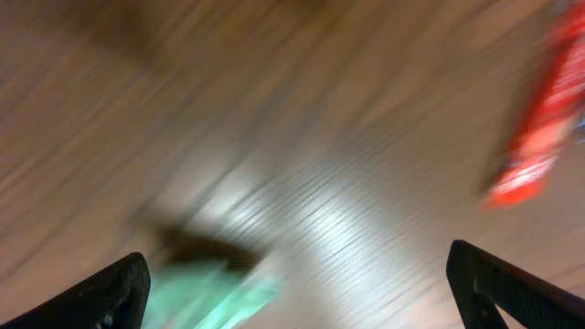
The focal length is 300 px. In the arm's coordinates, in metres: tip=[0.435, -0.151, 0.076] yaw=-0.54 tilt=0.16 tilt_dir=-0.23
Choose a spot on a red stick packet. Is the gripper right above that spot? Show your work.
Red stick packet: at (535, 146)
Where the gripper would land: (268, 169)
Offset right in the image ≈ 0.179 m
Offset up in the image ≈ 0.005 m
Image right, in the arm's axes = (cos(yaw), sin(yaw)) = (cos(-0.54), sin(-0.54)) = (0.858, -0.514)
Image up, in the arm's axes = (-sin(yaw), cos(yaw)) = (0.514, 0.858)
Move = offset right × image right + offset up × image up = 0.179 × (0.858, -0.514) + 0.005 × (0.514, 0.858) = (0.156, -0.088) m
Goal = tip + move = (0.435, -0.151) + (0.156, -0.088) = (0.591, -0.239) m
Length of the move = √(0.156² + (-0.088)²) = 0.179 m
Lined up (within 0.02 m)? 0.179 ≥ 0.02, so no
